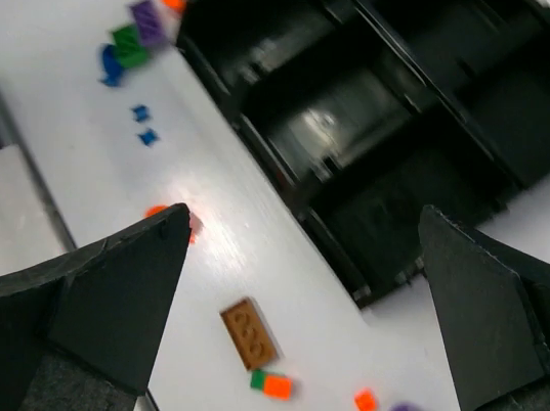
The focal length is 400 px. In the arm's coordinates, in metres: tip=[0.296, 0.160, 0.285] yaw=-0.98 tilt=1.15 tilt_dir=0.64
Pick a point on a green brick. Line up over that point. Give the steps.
Green brick: at (132, 55)
Going straight down, the gripper lands at: (341, 252)
Offset right in the picture ≈ -0.250 m
Offset up in the picture ≈ 0.235 m
Picture right, in the arm's axes = (cos(yaw), sin(yaw)) = (cos(-0.98), sin(-0.98)) = (0.557, -0.830)
Picture up, in the arm's axes = (-sin(yaw), cos(yaw)) = (0.830, 0.557)
Move = offset right × picture right + offset up × picture up = -0.250 × (0.557, -0.830) + 0.235 × (0.830, 0.557) = (0.056, 0.338) m
Goal = tip + move = (0.296, 0.160) + (0.056, 0.338) = (0.352, 0.498) m
Distance to move = √(0.056² + 0.338²) = 0.343 m
Lined up before the move (within 0.02 m)? 0.343 ≥ 0.02, so no
